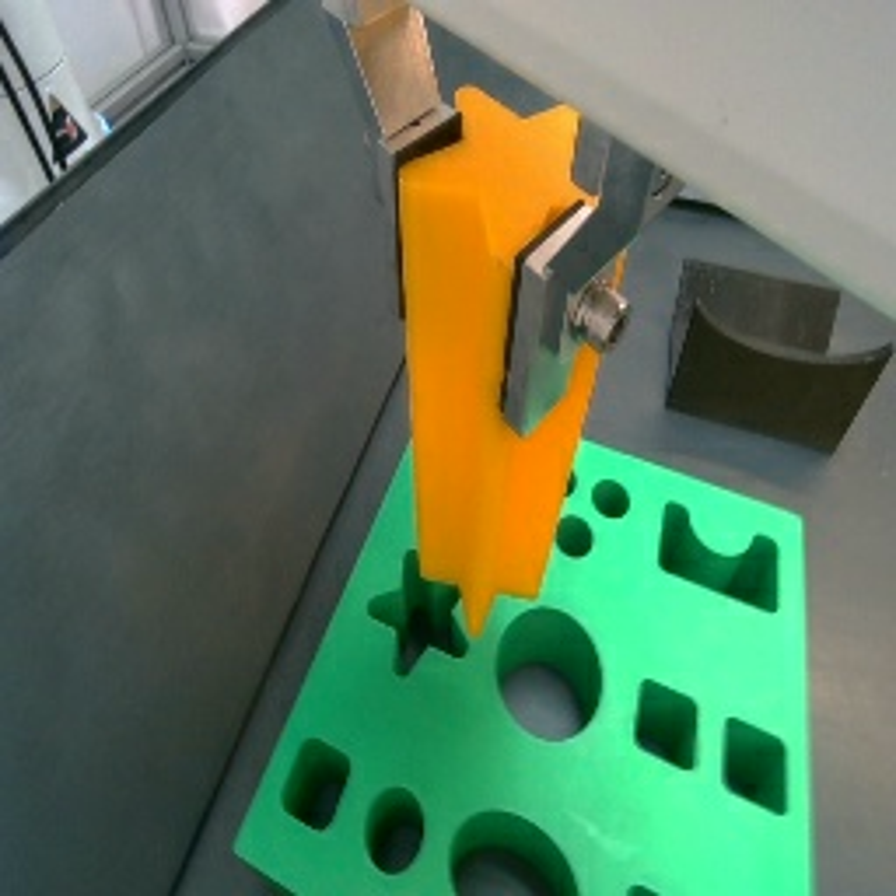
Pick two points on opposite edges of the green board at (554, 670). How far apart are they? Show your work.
True size ≈ 24.2 cm
Opposite edges: (313, 670), (803, 670)
Size in the image = 803 - 313 = 490 px
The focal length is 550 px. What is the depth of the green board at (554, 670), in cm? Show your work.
Distance = focal length × true size / size in the image = 550 × 24.2 / 490 = 27.2 cm
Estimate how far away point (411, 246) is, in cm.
13.5
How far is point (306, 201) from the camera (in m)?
0.410
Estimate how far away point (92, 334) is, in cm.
29.0
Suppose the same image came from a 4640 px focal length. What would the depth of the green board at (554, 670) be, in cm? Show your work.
Distance = focal length × true size / size in the image = 4640 × 24.2 / 490 = 229.2 cm
